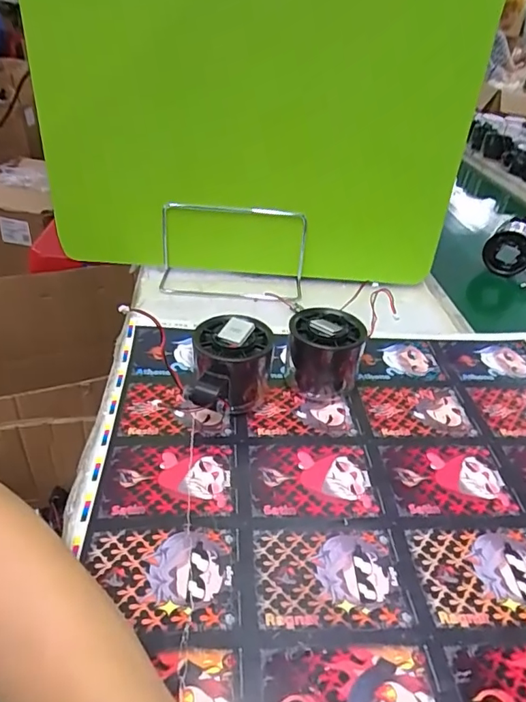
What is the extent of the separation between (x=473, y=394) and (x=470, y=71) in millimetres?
261

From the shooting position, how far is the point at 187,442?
1.126 feet

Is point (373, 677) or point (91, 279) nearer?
point (373, 677)

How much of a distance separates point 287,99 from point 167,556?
259mm

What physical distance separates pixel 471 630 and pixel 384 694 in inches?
2.38

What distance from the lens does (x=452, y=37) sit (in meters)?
0.36

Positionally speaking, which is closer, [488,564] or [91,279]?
[488,564]

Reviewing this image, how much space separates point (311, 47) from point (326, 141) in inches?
5.24

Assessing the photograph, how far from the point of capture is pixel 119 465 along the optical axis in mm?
325

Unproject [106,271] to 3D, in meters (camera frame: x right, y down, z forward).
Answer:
(-0.317, -0.161, 1.011)

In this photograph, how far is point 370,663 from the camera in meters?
0.24

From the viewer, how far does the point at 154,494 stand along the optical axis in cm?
30.6

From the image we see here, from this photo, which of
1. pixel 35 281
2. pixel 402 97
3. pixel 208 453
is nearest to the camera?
pixel 208 453

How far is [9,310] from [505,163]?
3.434 feet

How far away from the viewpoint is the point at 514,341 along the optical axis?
18.56 inches

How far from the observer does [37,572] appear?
21.0 cm

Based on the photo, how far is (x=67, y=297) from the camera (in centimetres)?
101.5

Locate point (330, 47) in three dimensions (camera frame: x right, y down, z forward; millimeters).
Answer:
(35, -156, 257)

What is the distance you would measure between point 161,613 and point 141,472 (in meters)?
0.09

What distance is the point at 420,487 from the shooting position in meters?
0.33

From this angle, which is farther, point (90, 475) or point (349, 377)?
point (349, 377)

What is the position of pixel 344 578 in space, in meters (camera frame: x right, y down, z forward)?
(0.045, 0.125, 0.273)

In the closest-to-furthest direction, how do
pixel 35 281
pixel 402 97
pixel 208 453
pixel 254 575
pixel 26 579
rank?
pixel 26 579
pixel 254 575
pixel 208 453
pixel 402 97
pixel 35 281
